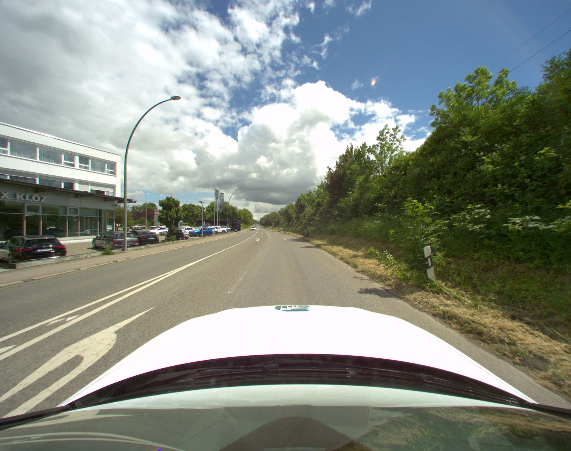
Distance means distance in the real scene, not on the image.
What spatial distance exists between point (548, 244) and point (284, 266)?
21.2ft

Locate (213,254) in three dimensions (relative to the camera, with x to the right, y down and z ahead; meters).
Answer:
(-4.28, 1.68, 11.98)

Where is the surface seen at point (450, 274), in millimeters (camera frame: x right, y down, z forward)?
(3703, 1133, 4916)

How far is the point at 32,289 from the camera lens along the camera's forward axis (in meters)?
5.75

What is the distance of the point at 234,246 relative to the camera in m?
16.8

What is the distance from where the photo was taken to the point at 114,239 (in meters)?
15.3

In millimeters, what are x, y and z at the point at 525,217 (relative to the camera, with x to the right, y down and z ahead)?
(4879, -129, 4419)

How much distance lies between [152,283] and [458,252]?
825 centimetres

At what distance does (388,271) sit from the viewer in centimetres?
610

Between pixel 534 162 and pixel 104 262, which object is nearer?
pixel 534 162

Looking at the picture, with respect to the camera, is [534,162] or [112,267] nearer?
[534,162]

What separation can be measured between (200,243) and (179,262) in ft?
41.5

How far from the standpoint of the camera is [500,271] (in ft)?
13.9

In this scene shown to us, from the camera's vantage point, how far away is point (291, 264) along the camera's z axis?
8.26 metres

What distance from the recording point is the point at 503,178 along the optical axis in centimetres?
541

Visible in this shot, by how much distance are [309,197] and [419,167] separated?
143 ft

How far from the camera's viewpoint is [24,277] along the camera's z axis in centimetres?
683

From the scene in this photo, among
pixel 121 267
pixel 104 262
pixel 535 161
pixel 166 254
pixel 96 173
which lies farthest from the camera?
pixel 96 173

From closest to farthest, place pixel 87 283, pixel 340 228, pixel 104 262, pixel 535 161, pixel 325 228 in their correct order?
pixel 535 161, pixel 87 283, pixel 104 262, pixel 340 228, pixel 325 228

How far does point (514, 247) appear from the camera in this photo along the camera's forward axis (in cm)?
435

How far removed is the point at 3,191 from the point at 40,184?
6.32 metres

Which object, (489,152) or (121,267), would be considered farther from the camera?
(121,267)

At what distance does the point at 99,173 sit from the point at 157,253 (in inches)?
844
